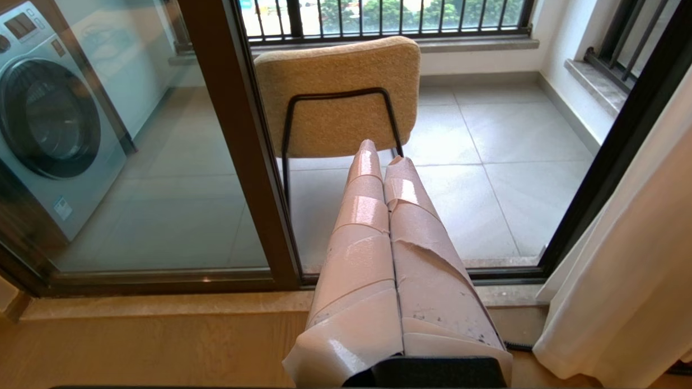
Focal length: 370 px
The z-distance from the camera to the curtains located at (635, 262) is 723 mm.
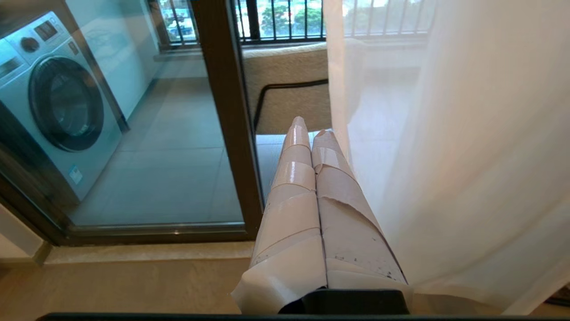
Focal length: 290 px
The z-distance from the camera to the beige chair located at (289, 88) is 1196 mm.
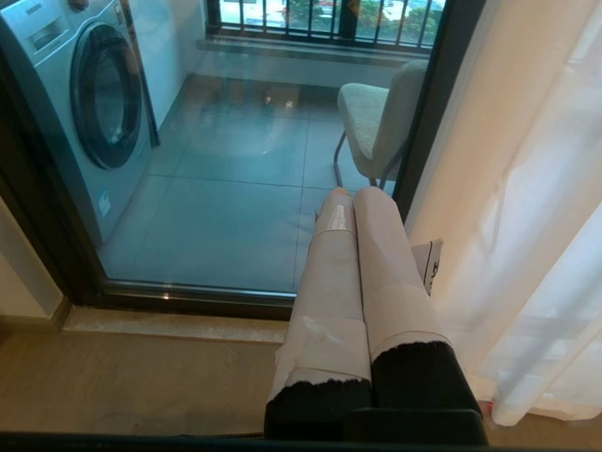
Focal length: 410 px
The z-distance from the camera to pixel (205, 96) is 831 mm.
